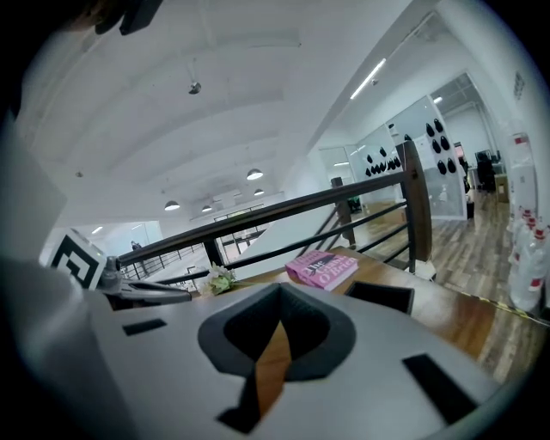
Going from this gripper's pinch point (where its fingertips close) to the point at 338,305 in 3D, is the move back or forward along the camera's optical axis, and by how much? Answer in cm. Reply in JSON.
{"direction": "back", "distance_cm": 4.7}

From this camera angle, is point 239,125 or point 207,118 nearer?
point 207,118

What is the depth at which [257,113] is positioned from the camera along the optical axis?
9.194 feet

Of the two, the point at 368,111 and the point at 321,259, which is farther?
the point at 368,111

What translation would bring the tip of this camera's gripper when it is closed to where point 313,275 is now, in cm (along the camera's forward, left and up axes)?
(27.0, -11.1, -12.3)

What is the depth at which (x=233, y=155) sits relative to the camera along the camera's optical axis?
410.9 centimetres

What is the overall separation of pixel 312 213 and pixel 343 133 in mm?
2998

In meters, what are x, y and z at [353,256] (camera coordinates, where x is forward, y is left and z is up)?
(0.455, -0.289, -0.147)

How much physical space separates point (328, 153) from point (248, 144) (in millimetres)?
2579

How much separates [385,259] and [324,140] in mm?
3610

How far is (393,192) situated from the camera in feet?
8.507

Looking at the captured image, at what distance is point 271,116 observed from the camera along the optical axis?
9.903ft

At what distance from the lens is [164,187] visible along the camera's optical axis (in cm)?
396.1

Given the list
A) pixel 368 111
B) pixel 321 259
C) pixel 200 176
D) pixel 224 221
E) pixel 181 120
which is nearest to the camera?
pixel 321 259

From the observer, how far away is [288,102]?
7.985 ft

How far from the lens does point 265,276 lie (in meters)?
0.522

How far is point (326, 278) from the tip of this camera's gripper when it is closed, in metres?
0.294

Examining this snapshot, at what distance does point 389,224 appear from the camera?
2.579m

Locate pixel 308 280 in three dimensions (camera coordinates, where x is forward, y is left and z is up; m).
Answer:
(0.369, -0.089, -0.189)

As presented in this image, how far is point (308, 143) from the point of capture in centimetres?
250.3

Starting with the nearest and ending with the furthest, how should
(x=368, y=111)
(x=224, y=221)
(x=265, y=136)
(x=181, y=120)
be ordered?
(x=224, y=221)
(x=181, y=120)
(x=368, y=111)
(x=265, y=136)

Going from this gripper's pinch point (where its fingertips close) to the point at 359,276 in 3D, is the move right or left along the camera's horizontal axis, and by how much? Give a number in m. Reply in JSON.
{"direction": "right", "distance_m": 0.244}

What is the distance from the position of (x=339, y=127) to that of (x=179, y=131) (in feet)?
14.278

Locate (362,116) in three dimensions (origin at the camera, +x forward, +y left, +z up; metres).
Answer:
(2.560, -2.206, 2.751)

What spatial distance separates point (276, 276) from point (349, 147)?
4.513 meters

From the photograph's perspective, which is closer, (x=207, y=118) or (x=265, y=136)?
(x=207, y=118)

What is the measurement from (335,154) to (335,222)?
245.5cm
